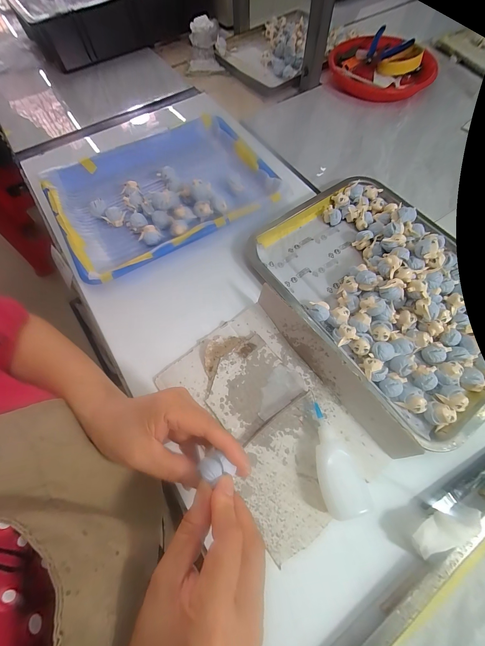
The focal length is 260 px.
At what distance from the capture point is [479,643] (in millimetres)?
217

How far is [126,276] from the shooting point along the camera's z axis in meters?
0.378

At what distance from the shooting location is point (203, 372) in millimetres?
313

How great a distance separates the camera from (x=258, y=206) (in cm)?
39.5

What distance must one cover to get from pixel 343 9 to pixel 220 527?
1.343 meters

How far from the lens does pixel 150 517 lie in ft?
0.695

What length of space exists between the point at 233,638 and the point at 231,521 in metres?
0.048

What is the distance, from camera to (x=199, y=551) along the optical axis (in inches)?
6.53

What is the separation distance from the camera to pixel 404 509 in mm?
261

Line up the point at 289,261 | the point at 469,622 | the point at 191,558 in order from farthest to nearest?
the point at 289,261 > the point at 469,622 > the point at 191,558

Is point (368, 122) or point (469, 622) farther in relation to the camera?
point (368, 122)

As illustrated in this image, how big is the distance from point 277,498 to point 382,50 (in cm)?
88.9

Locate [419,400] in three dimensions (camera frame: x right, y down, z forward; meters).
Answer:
(0.193, 0.085, 0.280)

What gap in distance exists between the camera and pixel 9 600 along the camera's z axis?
14.5 centimetres

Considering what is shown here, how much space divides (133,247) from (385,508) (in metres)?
0.452

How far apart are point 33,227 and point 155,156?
3.643ft

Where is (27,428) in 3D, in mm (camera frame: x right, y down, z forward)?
(-158, 78, 189)

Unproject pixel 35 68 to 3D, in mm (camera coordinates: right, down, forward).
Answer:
(-596, -734, 739)

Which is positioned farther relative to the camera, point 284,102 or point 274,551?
point 284,102

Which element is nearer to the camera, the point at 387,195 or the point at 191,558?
the point at 191,558

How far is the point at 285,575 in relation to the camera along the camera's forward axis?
0.259 meters

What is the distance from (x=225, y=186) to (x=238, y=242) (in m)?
0.115

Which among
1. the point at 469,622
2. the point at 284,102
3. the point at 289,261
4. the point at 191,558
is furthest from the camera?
the point at 284,102
